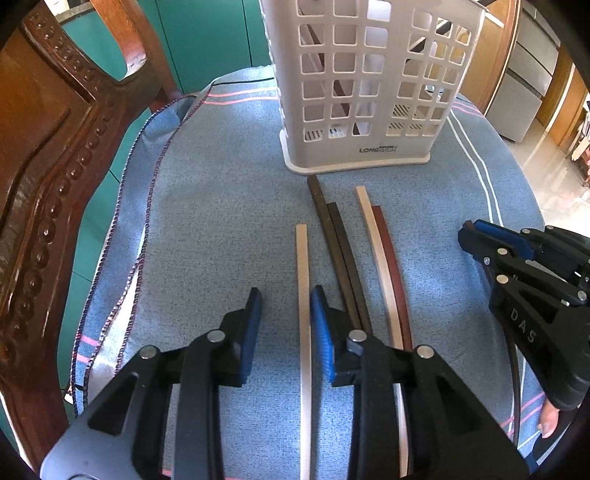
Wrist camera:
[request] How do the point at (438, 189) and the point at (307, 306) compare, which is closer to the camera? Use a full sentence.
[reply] Of the point at (438, 189) and the point at (307, 306), the lower depth value goes to the point at (307, 306).
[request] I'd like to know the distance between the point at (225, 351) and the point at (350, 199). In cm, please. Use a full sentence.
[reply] Measured point to point, the point at (225, 351) and the point at (350, 199) are 12.5 cm apart.
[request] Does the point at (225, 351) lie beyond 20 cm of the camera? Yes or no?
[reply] no
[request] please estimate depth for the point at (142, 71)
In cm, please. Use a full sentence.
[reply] The z-distance from the camera to the point at (142, 71) is 13.4 cm.
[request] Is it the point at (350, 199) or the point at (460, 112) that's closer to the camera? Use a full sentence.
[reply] Of the two, the point at (350, 199) and the point at (460, 112), the one nearest the camera is the point at (350, 199).
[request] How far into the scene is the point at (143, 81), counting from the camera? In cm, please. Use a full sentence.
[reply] In this image, the depth of the point at (143, 81) is roughly 13.8 cm.
